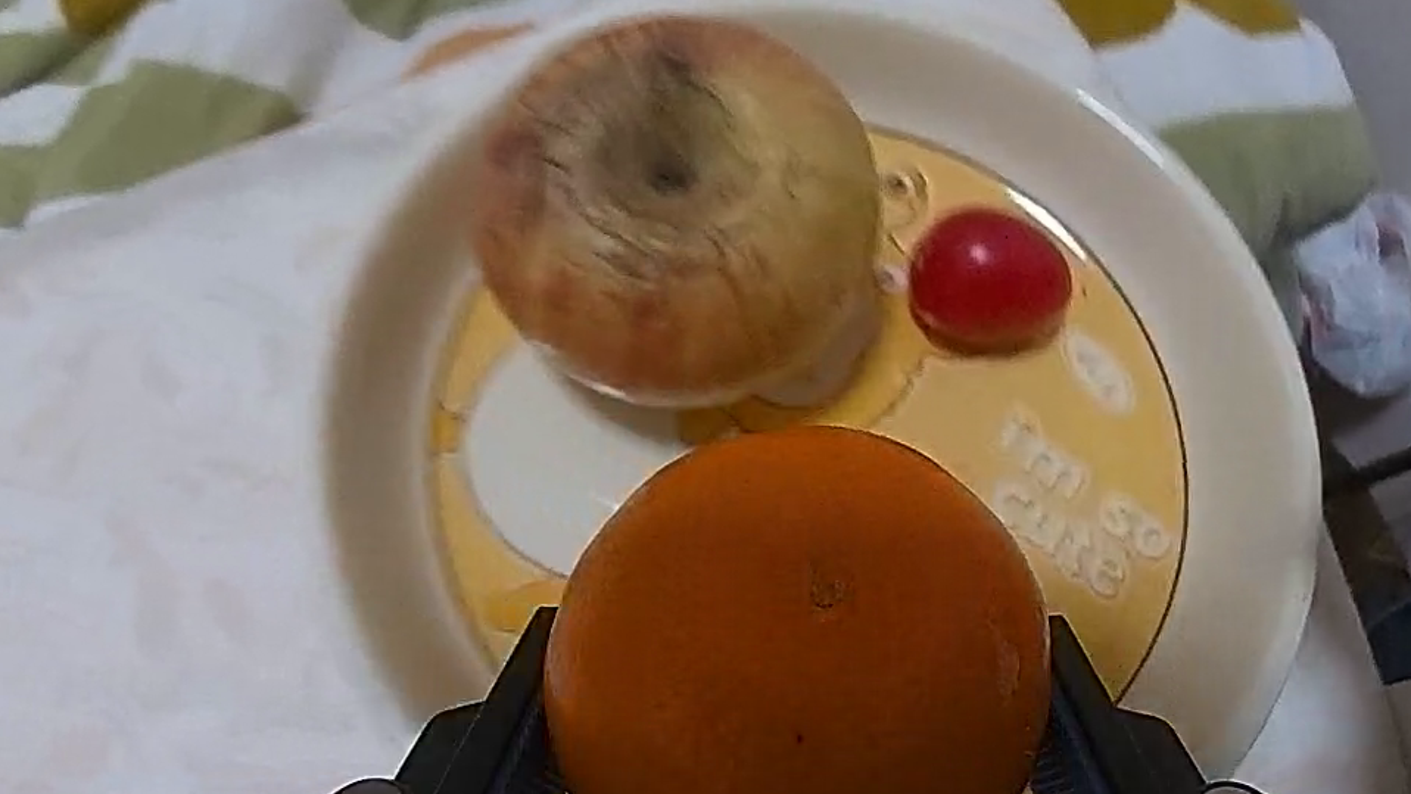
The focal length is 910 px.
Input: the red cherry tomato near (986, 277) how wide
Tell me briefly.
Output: I'd estimate 3.5 cm.
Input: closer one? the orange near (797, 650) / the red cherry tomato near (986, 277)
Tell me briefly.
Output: The orange, it seems.
